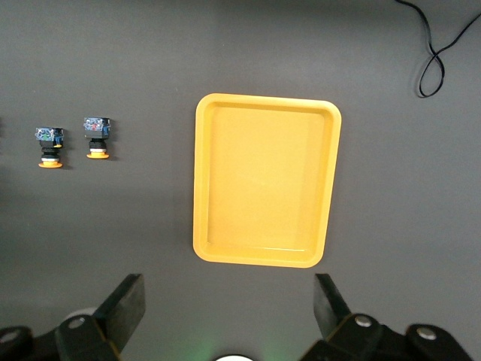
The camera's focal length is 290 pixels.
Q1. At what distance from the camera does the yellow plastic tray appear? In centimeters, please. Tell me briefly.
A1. Depth: 57.9 cm.

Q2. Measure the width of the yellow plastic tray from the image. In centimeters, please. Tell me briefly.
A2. Looks like 26.5 cm.

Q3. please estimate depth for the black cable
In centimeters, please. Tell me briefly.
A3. Its depth is about 52.4 cm.

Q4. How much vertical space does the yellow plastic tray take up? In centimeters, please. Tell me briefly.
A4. It's 2.8 cm tall.

